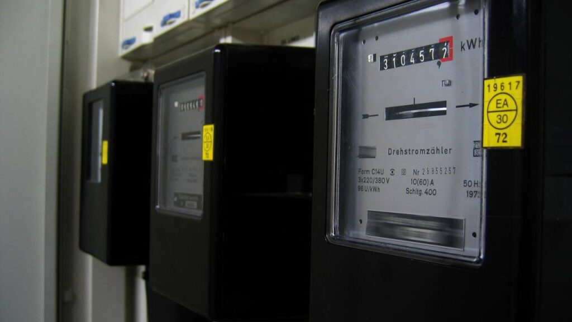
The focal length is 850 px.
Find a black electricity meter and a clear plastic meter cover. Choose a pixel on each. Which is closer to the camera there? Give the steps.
Black electricity meter: pixel (117, 173), depth ≈ 89.7 cm
Clear plastic meter cover: pixel (181, 146), depth ≈ 75.4 cm
Comparison: 75.4 < 89.7
Closer: clear plastic meter cover
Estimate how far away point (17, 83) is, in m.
1.083
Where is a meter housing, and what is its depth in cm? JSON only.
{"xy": [236, 182], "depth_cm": 67.4}
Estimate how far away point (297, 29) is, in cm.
82.7
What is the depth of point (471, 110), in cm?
51.9
